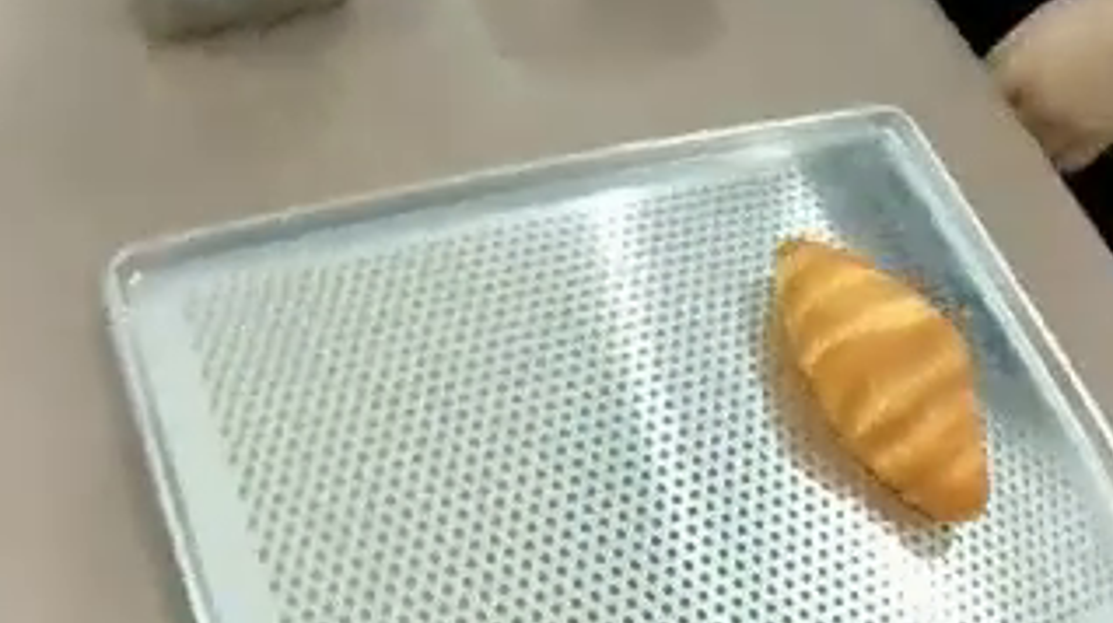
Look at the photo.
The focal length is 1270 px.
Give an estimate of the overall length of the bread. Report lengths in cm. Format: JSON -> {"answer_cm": 13.9}
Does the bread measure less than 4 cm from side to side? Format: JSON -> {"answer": false}
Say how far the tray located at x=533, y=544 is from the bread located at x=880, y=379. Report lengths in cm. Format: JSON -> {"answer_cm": 15.6}
